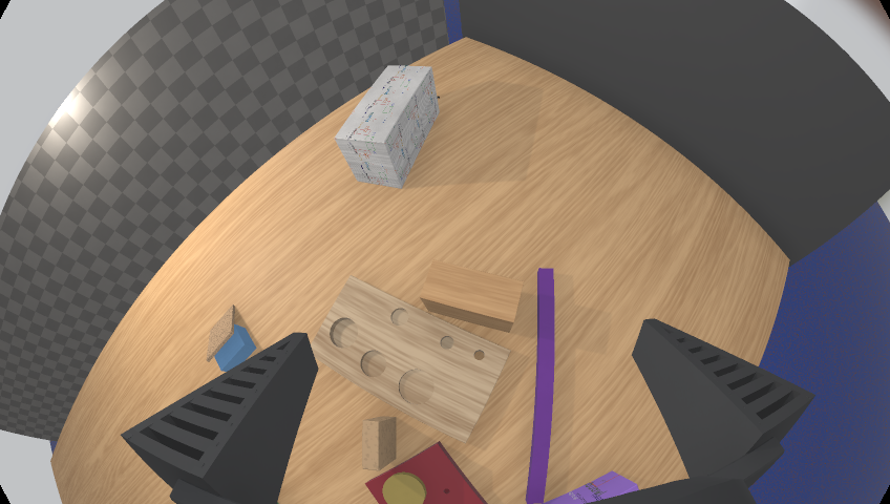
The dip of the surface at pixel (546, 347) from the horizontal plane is 0°.
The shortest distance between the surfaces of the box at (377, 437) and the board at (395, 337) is 0.010 m.
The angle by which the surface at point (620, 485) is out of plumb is 0°.
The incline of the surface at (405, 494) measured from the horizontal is 0°.
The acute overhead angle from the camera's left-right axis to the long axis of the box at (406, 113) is 72°.
